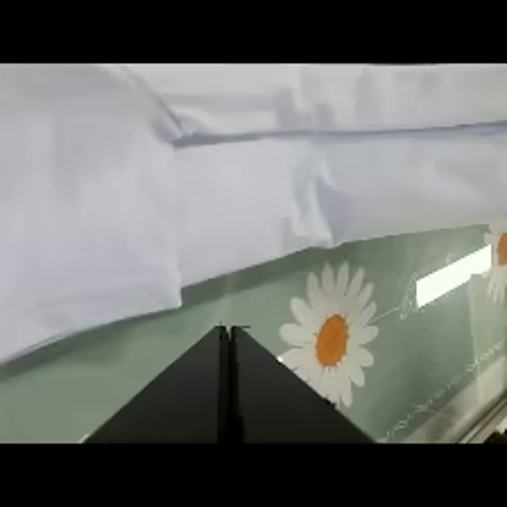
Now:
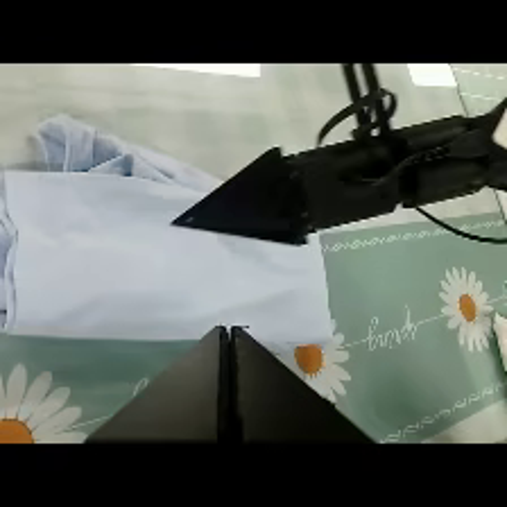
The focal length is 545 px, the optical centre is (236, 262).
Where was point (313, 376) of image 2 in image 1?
[333, 369]
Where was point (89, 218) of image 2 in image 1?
out of view
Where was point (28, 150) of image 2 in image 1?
out of view
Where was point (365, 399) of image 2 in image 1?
[383, 386]
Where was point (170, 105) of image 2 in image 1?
out of view
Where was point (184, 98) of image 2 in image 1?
out of view
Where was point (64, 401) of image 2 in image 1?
out of view
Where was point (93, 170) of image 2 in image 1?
out of view
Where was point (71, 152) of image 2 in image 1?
out of view
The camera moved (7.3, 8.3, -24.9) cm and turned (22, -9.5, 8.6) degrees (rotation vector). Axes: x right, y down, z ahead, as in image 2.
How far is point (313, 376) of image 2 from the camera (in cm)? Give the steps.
Same point in image 1: (333, 369)
Lens distortion: small
With the camera's turn undone = (333, 369) rotated by (-22, 9.5, -8.6) degrees = (493, 601)
Disparity in y = 601 - 376 = 225 px
Pixels from centre = 601 - 262 = 339 px
Depth = (focal length * move down - pixels from centre * move ahead) / disparity = (545 * 8.3 - 339 * (-24.9)) / 225 = (4523.5 - (-8441.1)) / 225 = 12964.6 / 225 = 57.6 cm
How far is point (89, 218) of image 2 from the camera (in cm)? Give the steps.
Same point in image 1: out of view, so can't triangulate
Estimated depth ≈ 49.4 cm
